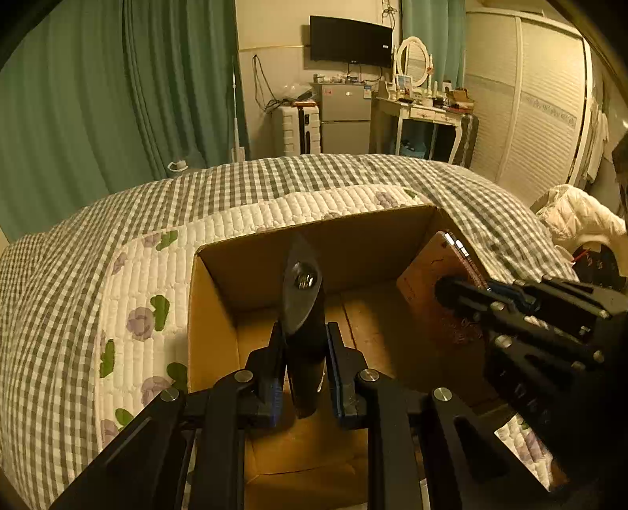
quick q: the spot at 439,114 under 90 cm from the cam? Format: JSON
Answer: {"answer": false}
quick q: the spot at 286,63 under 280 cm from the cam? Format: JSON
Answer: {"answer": true}
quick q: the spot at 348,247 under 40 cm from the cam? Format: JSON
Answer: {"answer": true}
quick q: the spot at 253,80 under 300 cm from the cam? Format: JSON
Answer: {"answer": true}
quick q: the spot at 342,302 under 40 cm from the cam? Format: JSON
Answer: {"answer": true}
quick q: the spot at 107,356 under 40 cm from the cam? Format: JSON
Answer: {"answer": true}
